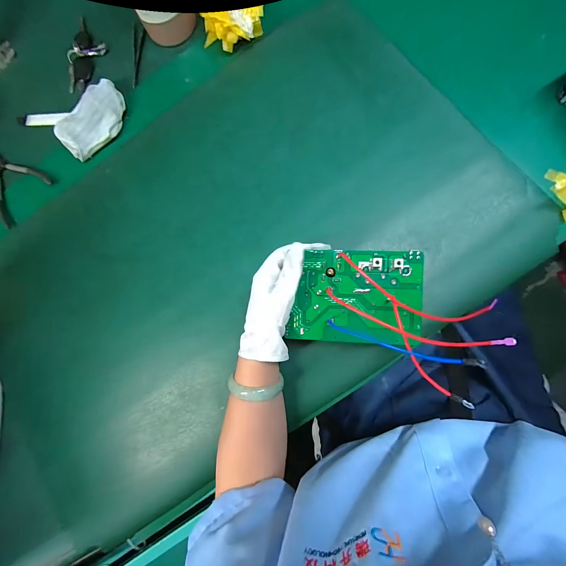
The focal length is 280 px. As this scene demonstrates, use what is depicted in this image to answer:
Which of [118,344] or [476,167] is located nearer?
[476,167]

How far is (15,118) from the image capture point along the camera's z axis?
1.647 ft

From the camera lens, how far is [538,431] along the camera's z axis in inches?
10.67

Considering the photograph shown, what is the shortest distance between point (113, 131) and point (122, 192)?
0.101 meters

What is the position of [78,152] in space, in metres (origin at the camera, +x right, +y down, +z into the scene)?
(-0.336, -0.214, 0.451)

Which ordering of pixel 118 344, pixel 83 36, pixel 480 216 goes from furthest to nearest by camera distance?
pixel 83 36
pixel 118 344
pixel 480 216

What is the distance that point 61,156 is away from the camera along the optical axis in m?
0.467

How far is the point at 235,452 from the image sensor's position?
0.328 metres

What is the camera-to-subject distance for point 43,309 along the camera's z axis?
446 mm

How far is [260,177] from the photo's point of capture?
1.391 ft

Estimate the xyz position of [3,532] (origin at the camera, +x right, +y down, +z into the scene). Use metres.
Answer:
(-0.423, 0.377, 0.416)

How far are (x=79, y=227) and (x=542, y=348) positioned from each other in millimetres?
1581

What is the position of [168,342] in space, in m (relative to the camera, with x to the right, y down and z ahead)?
(-0.170, 0.088, 0.409)

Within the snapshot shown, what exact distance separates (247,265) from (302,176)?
15.6 cm

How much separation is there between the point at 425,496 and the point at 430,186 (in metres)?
0.368

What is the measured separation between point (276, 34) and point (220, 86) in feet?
0.405

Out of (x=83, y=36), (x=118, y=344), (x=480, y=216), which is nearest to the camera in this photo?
(x=480, y=216)

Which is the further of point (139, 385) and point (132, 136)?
point (132, 136)

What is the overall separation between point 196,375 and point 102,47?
593 millimetres

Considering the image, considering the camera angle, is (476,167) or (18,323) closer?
(476,167)

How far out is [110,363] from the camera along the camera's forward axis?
43.1 cm

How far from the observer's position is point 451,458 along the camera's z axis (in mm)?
263

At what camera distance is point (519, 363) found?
0.445 meters
